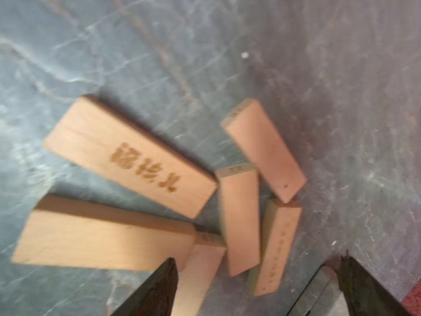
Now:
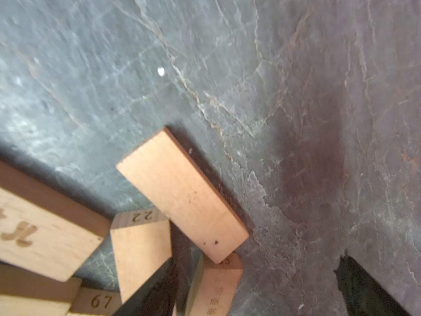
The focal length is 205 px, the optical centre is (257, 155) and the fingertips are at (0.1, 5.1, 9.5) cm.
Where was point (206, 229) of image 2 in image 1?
[280, 176]
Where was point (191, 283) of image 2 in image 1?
[261, 224]
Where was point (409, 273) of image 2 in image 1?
[409, 213]
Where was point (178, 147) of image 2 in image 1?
[264, 111]
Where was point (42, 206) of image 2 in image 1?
[182, 161]
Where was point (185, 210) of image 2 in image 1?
[267, 160]
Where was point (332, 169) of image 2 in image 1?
[356, 127]
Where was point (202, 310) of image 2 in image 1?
[275, 240]
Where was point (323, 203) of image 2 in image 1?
[350, 156]
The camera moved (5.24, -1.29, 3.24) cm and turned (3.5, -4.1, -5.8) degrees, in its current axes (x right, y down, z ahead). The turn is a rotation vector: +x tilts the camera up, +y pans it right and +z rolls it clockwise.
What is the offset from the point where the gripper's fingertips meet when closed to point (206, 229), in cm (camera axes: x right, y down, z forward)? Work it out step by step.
Match in image 1: (280, 176)
Lens distortion: small
Corrected for the turn = (280, 176) rotated by (-3.5, 4.1, 5.8) degrees = (292, 192)
Disparity in x = 292 - 206 = 86 px
Pixels from centre = 292 - 257 = 35 px
Depth = (focal length · move right - pixels from centre · move ahead) / disparity = (205 · 5.24 - 35 · 3.24) / 86 = (1074.2 - 113.4) / 86 = 960.8 / 86 = 11.2 cm
Right of the camera ≈ -2.7 cm
Down from the camera ≈ 3.8 cm
Offset = (right, down, depth) - fingertips = (-2.7, 3.8, 11.2) - (0.1, 5.1, 9.5) = (-2.8, -1.3, 1.7) cm
Between the fingers? no
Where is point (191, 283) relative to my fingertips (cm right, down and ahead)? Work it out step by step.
Match in image 1: (261, 224)
Lens distortion: small
Corrected for the turn = (261, 224) rotated by (-3.5, 4.1, 5.8) degrees = (268, 239)
Disparity in x = 268 - 191 = 77 px
Pixels from centre = 268 - 257 = 11 px
Depth = (focal length · move right - pixels from centre · move ahead) / disparity = (205 · 5.24 - 11 · 3.24) / 77 = (1074.2 - 35.64) / 77 = 1038.56 / 77 = 13.5 cm
Right of the camera ≈ -4.3 cm
Down from the camera ≈ 7.9 cm
Offset = (right, down, depth) - fingertips = (-4.3, 7.9, 13.5) - (0.1, 5.1, 9.5) = (-4.4, 2.8, 4.0) cm
Between the fingers? no
